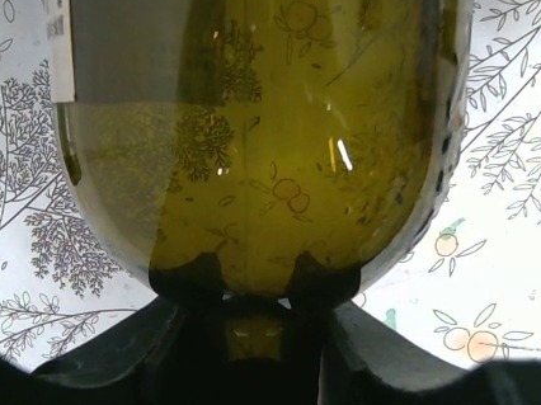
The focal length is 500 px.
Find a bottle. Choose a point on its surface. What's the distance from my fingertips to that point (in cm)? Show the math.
Where the fingertips would meet: pixel (255, 276), depth: about 14.9 cm
Bottle: pixel (258, 57), depth: about 7.1 cm
Ahead = object depth - fingertip depth = 7.1 - 14.9 = -7.8 cm
Right of the fingertips: about 0.1 cm
Down from the fingertips: about -4.1 cm
Distance = sqrt(ahead^2 + right^2 + down^2) = sqrt((-7.8)^2 + 0.1^2 + (-4.1)^2) = 8.8 cm
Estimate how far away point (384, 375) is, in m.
0.07
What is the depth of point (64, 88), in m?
0.08
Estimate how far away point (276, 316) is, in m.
0.09
